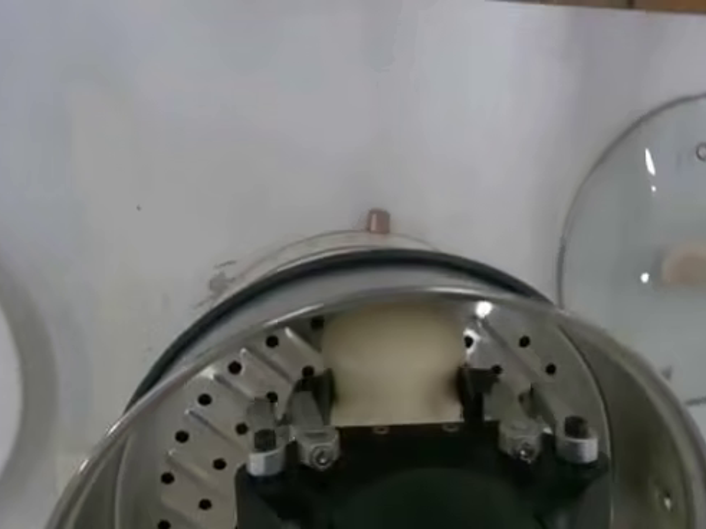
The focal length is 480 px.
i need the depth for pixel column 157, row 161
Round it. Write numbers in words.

Fourteen inches.

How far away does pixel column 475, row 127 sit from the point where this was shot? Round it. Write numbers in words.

Fifteen inches.

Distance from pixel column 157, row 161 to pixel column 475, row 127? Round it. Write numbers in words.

Ten inches.

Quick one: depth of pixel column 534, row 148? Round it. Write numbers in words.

Fifteen inches.

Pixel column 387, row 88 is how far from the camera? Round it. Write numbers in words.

Fourteen inches.

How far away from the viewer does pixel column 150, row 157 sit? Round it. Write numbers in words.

Fourteen inches.

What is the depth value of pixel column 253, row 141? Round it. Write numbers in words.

Fourteen inches.

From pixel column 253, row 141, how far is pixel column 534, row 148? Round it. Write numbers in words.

Nine inches.

